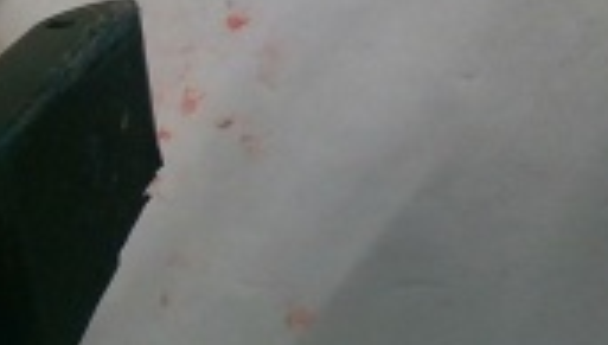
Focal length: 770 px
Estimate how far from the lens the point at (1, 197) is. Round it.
7 cm
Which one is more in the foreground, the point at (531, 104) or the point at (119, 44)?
The point at (119, 44)
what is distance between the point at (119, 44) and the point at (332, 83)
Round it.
5 cm
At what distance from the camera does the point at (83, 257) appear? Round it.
9 cm
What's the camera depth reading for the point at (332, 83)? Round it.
14 cm
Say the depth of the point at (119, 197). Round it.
10 cm
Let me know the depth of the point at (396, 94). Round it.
13 cm
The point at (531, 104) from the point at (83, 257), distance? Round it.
7 cm
